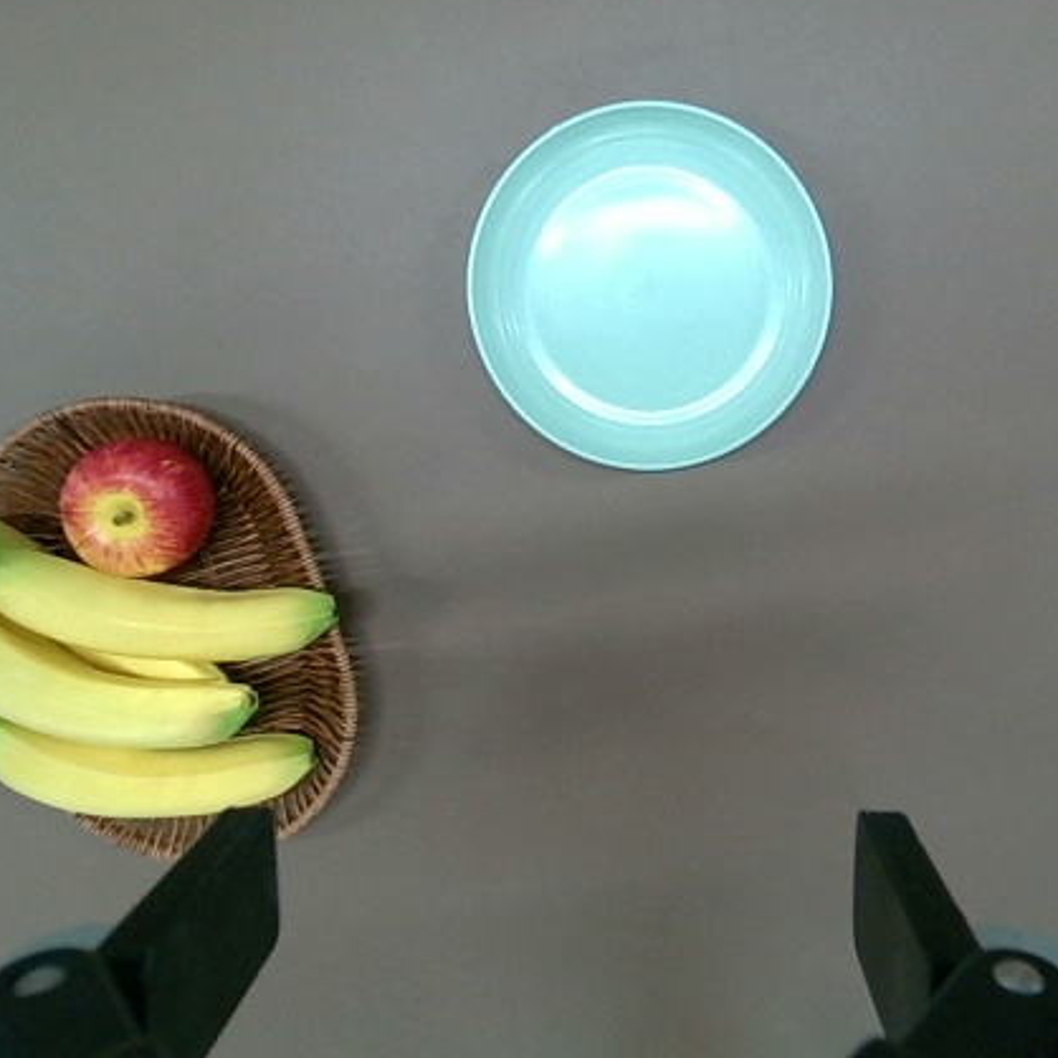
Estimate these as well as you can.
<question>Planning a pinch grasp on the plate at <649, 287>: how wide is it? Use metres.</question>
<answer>0.20 m</answer>
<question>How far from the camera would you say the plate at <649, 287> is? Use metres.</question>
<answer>0.55 m</answer>
